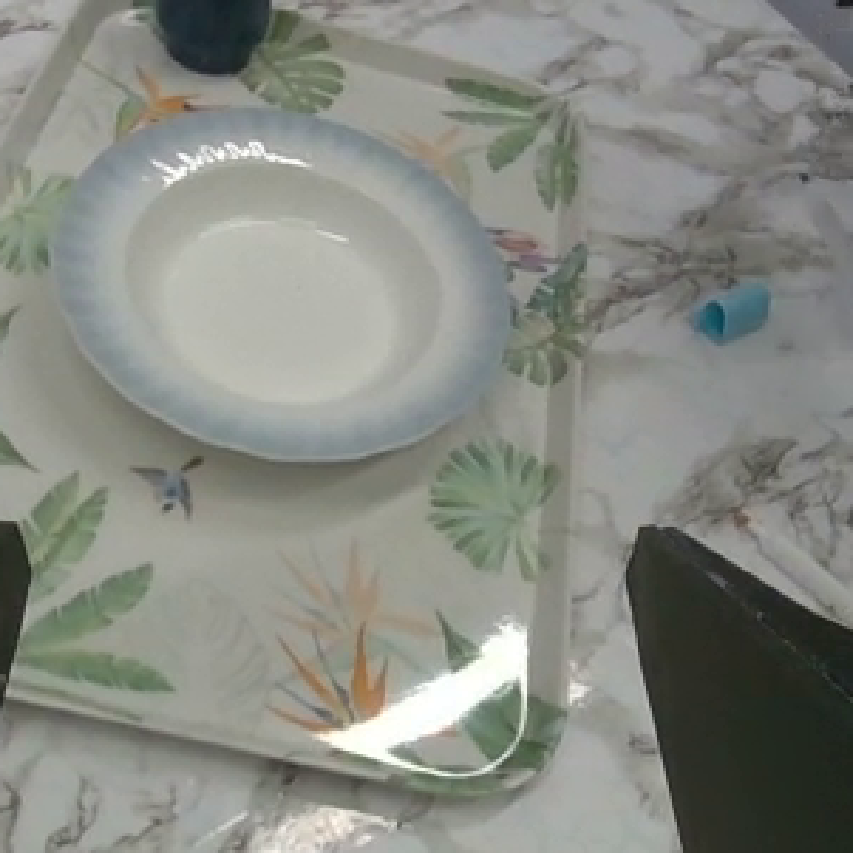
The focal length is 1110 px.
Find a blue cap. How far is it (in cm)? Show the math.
Position in the image: (735, 315)
Edges: (700, 330), (768, 296)
Apparent size = √((768 - 700)² + (330 - 296)²) = 76 px
Actual size ≈ 4.3 cm
Depth = focal length · actual size / apparent size = 1110 · 4.3 / 76 = 62.8 cm
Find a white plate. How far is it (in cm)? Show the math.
Position in the image: (281, 287)
Edges: (57, 230), (505, 342)
Apparent size = √((505 - 57)² + (342 - 230)²) = 462 px
Actual size ≈ 20.5 cm
Depth = focal length · actual size / apparent size = 1110 · 20.5 / 462 = 49.3 cm
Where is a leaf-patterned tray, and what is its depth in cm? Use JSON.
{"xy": [338, 616], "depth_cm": 45.6}
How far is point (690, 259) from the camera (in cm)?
64.3
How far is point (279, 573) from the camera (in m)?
0.461
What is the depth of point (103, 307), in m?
0.470
